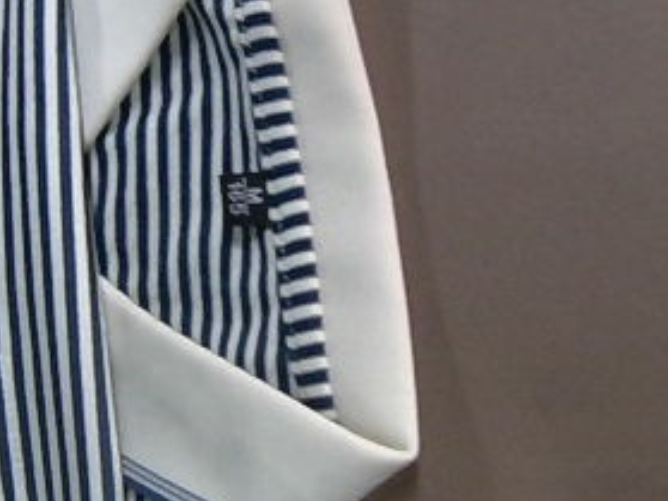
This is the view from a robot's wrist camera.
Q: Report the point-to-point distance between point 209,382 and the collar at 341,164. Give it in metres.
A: ~0.065 meters.
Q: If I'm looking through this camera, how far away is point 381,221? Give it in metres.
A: ~0.280 meters.
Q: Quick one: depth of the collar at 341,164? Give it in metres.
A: ~0.284 meters.
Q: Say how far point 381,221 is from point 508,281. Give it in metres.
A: ~0.036 meters.
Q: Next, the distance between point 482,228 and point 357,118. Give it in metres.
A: ~0.043 meters.
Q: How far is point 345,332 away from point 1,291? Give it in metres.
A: ~0.094 meters.
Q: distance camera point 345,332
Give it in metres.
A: ~0.276 meters.
